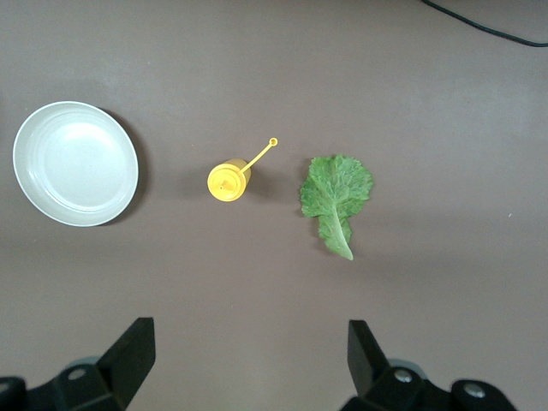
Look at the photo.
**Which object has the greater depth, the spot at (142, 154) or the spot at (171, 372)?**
spot at (171, 372)

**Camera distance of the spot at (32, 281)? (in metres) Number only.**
0.588

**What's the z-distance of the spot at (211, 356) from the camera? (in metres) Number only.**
0.621

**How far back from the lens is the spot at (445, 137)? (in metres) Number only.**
0.540

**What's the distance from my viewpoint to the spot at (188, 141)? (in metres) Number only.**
0.541

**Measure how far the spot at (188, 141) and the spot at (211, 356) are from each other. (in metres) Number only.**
0.397

